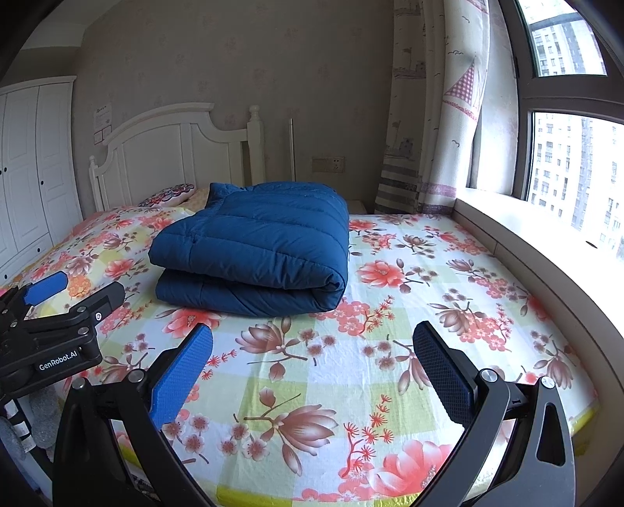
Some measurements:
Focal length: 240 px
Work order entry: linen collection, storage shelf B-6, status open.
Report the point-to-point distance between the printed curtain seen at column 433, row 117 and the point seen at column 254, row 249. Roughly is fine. 682mm
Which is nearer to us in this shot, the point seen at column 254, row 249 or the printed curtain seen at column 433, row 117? the point seen at column 254, row 249
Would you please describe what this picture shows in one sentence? The picture shows a folded blue quilt on a bed with a floral cover, beside a window with a printed curtain, with black gripper parts with blue pads in the foreground.
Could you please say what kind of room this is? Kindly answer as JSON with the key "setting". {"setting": "bedroom"}
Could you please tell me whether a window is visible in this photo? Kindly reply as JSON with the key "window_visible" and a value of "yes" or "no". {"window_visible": "yes"}
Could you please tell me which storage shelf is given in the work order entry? Shelf B-6
